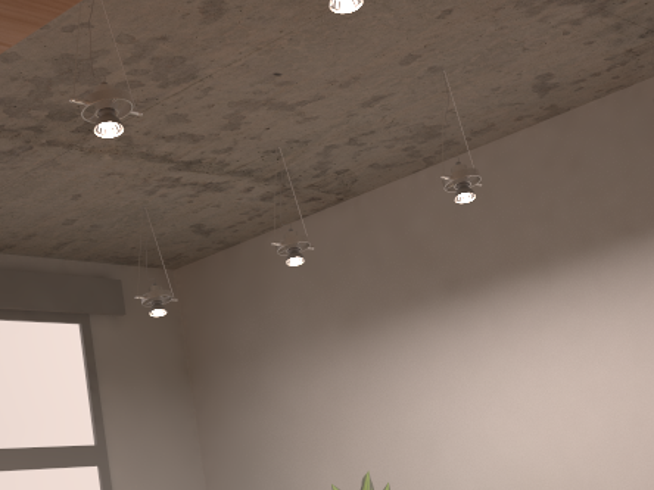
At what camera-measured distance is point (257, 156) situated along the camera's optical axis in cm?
525

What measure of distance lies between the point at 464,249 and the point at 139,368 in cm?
185

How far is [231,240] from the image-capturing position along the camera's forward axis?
21.0 feet

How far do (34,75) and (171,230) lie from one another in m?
1.97

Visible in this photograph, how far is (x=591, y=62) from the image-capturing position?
4.79 meters

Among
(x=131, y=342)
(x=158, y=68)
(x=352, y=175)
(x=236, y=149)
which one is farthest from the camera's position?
(x=131, y=342)

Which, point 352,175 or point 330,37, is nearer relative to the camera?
point 330,37

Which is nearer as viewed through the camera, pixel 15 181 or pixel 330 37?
pixel 330 37

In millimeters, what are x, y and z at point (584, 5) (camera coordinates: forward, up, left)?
(4281, 763, -827)

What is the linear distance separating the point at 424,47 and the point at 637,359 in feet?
4.88

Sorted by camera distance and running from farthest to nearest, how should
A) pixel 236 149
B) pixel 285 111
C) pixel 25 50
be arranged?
pixel 236 149
pixel 285 111
pixel 25 50

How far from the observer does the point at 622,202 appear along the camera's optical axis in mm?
5069

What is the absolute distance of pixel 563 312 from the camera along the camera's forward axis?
17.1 ft

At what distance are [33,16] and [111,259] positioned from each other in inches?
176

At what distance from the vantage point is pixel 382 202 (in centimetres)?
589

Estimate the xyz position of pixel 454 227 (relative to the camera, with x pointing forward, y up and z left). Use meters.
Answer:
(5.61, 0.07, -0.55)

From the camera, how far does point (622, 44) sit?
15.3ft

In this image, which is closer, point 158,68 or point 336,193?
point 158,68

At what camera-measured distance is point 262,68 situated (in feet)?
14.4

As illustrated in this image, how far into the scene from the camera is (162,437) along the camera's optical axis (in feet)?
21.0

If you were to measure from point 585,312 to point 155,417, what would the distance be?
235cm

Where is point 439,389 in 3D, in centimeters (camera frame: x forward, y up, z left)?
(558, -62, -49)

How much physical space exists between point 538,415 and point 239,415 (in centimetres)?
175
